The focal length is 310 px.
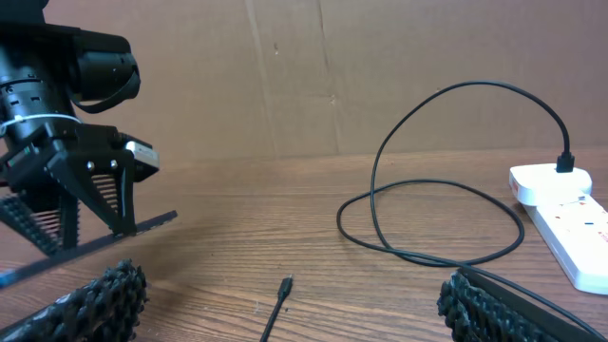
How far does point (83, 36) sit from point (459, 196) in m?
0.493

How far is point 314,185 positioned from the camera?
54.9 cm

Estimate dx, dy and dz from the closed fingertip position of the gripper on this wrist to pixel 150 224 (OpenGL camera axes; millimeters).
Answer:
(-142, -17, -195)

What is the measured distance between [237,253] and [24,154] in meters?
0.252

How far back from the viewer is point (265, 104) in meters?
0.662

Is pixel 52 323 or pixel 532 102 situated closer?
pixel 52 323

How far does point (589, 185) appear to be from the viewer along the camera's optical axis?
0.331 m

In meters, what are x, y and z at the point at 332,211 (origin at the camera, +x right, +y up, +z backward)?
(0.046, -0.063, -0.466)

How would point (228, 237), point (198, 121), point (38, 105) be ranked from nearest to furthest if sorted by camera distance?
point (38, 105) → point (228, 237) → point (198, 121)

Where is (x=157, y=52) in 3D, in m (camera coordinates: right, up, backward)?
(-0.326, 0.265, -0.694)

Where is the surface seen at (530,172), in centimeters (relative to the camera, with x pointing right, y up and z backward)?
(27.3, -0.3, -36.4)

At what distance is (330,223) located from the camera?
439 millimetres

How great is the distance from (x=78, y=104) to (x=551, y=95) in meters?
0.656

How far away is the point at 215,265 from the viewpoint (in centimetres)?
40.2

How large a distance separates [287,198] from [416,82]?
30.7 cm

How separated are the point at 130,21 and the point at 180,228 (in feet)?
1.638

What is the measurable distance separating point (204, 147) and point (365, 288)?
1.853 feet

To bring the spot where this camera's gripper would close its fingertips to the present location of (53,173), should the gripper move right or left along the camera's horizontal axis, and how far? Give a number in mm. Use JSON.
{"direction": "left", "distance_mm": 192}

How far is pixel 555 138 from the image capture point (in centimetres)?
51.0

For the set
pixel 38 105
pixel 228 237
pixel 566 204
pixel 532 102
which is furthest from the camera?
pixel 532 102

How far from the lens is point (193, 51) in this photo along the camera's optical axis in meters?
0.664

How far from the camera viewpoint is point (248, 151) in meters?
0.726

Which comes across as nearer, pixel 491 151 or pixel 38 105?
pixel 38 105

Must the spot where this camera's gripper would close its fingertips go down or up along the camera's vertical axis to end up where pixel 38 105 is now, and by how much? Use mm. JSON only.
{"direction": "up", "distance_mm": 90}

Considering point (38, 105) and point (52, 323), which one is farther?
point (38, 105)

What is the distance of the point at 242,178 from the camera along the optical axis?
0.636 metres

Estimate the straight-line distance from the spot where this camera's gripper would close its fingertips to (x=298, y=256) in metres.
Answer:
0.302
